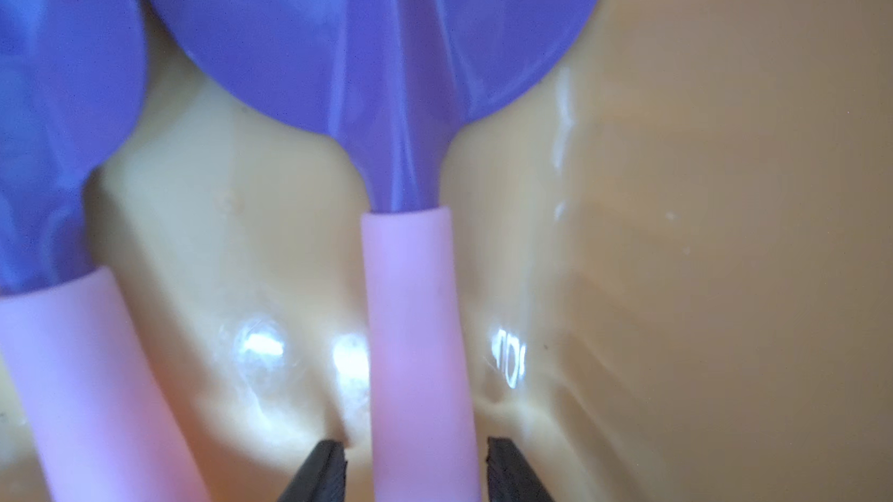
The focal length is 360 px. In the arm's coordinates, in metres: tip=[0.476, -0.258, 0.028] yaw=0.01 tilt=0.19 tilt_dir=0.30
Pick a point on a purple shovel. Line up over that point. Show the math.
Purple shovel: at (22, 21)
Where the gripper would land: (414, 457)
Gap right in the image ≈ -0.058 m
Gap up in the image ≈ 0.094 m
Image right, in the arm's axes = (cos(yaw), sin(yaw)) = (cos(0.01), sin(0.01)) = (1.000, 0.010)
Image up, in the arm's axes = (-sin(yaw), cos(yaw)) = (-0.010, 1.000)
Move = gap right * image right + gap up * image up = -0.058 * (1.000, 0.010) + 0.094 * (-0.010, 1.000) = (-0.059, 0.093) m
New position = tip + move = (0.476, -0.258) + (-0.059, 0.093) = (0.417, -0.165) m
Distance to move = sqrt((-0.059)^2 + 0.093^2) = 0.110 m
Lined up before the move (within 0.02 m)? 0.110 >= 0.02, so no
